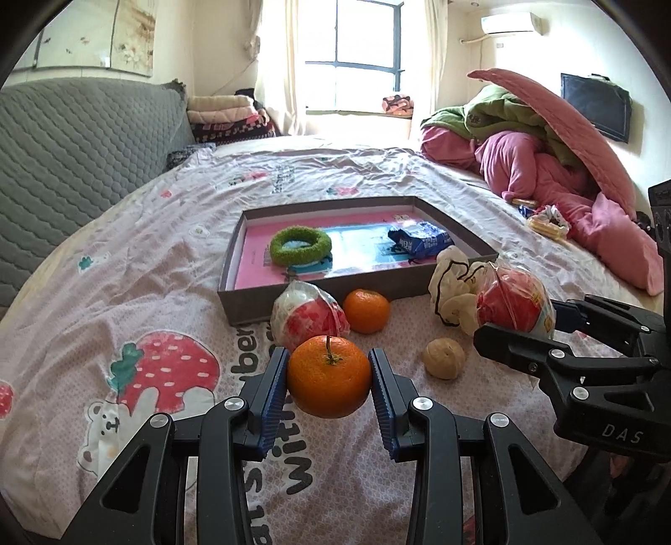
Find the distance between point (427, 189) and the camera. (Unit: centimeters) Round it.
58 centimeters
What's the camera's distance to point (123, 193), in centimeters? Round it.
69 centimeters
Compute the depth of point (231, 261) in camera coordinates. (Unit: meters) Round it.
0.28 meters
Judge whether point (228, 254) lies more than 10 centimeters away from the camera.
yep
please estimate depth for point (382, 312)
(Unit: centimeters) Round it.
21 centimeters
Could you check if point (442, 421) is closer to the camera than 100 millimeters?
yep
